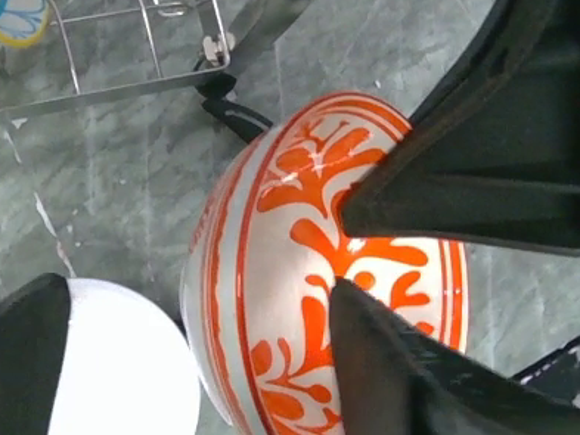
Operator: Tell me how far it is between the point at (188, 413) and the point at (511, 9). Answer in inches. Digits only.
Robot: 8.3
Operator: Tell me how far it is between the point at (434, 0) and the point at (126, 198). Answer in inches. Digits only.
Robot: 8.5
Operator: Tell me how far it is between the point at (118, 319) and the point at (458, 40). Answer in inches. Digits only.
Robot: 10.1
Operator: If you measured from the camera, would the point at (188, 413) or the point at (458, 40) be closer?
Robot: point at (188, 413)
